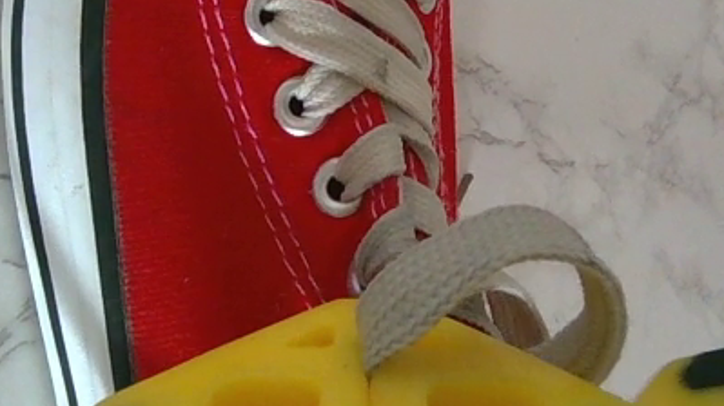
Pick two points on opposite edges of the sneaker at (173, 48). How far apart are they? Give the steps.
Actual size ≈ 8.6 cm
Opposite edges: (6, 67), (448, 19)
Size in the image = sqrt((448 - 6)^2 + (67 - 19)^2) = 445 px
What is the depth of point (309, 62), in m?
0.122
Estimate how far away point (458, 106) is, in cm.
22.1
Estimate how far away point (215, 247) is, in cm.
11.0
